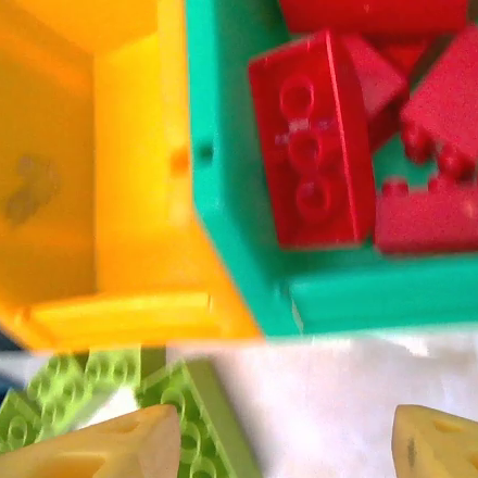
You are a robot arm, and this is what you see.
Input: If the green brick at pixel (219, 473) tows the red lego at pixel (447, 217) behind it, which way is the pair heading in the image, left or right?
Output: left
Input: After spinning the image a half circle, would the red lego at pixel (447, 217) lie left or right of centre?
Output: left
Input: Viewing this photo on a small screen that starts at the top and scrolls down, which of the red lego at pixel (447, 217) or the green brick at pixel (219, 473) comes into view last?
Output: the green brick
